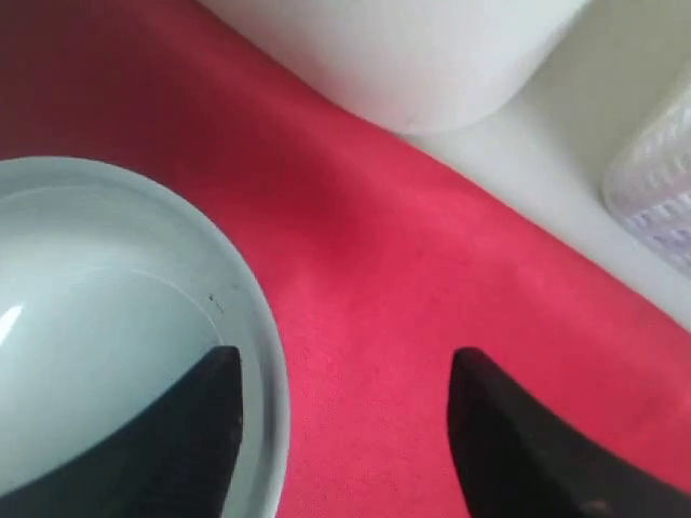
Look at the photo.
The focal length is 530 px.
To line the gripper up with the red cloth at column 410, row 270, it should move 2.1 centimetres to the right and 0.4 centimetres up.
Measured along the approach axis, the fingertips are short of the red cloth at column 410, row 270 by 5.5 centimetres.
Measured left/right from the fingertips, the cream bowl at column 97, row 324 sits 7.9 centimetres to the left.
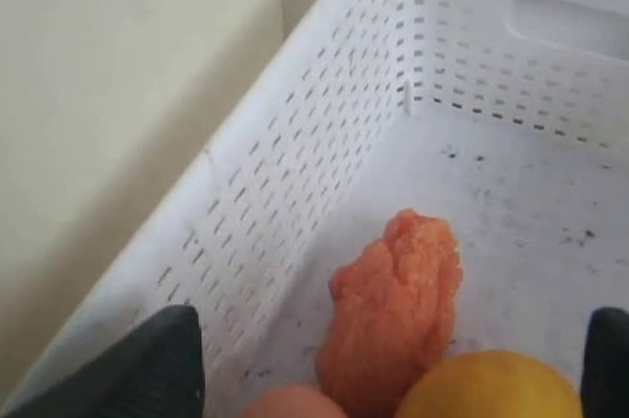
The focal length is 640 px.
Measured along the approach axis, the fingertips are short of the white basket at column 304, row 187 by 8.7 centimetres.
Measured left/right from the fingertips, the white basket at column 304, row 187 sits 2.8 centimetres to the left.
